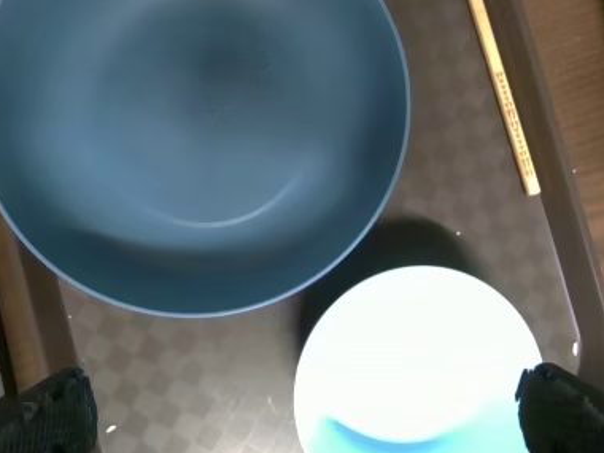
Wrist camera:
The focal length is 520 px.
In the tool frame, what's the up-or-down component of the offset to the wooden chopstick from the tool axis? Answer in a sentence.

According to the wrist camera, the wooden chopstick sits relative to the claw's center line at 15 mm up.

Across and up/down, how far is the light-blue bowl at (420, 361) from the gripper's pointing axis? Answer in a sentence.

Aligning the claw with the light-blue bowl at (420, 361) in gripper coordinates takes 64 mm to the right and 126 mm down.

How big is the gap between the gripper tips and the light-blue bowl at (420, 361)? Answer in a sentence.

The light-blue bowl at (420, 361) is located 203 mm from the end effector's fingertips.

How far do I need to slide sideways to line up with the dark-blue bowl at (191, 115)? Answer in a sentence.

The lateral offset of the dark-blue bowl at (191, 115) from the gripper fingertips is 62 mm to the left.

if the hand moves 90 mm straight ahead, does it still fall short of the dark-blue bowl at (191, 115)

yes

